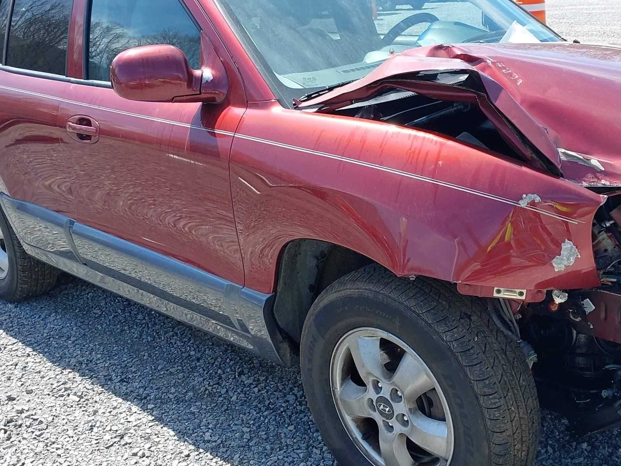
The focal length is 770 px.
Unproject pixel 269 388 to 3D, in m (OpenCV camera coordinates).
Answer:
(-0.18, 0.71, 3.55)

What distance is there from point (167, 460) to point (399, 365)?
118 cm

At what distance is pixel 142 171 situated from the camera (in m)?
3.20

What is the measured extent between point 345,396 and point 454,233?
83 centimetres

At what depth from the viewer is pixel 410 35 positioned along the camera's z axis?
126 inches

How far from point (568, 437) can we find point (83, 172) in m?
2.38

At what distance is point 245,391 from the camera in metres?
3.55

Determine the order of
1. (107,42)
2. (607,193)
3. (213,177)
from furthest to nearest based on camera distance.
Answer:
(107,42) > (213,177) > (607,193)

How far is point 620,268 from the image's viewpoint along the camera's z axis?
7.49 ft

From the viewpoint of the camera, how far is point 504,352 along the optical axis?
2242 millimetres

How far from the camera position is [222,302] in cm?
303

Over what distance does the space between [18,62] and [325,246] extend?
7.32 ft

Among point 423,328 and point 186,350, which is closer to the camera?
point 423,328

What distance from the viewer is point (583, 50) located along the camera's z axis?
2.86m

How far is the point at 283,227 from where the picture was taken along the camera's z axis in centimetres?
264

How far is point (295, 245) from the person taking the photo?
2.72 metres

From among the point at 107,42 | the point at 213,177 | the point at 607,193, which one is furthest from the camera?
the point at 107,42

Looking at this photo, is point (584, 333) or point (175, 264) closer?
point (584, 333)

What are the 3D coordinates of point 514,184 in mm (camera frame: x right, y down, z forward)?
(554, -132, 2051)

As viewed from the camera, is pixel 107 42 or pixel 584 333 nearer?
pixel 584 333

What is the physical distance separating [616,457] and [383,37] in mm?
1880

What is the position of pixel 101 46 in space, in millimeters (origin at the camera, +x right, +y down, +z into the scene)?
(-931, -833, 3479)

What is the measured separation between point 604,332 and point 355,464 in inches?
39.4
